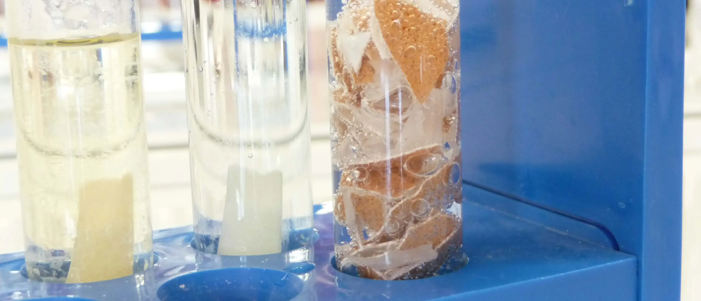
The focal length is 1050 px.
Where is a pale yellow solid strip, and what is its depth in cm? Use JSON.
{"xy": [104, 232], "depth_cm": 13.1}
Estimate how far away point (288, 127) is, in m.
0.14
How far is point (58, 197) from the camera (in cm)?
13.1
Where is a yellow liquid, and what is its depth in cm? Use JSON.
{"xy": [80, 156], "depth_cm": 13.0}
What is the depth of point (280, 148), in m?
0.14
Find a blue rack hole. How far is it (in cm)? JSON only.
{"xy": [67, 266], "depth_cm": 13.2}
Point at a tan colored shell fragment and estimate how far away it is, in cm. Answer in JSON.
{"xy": [396, 203], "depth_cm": 12.8}
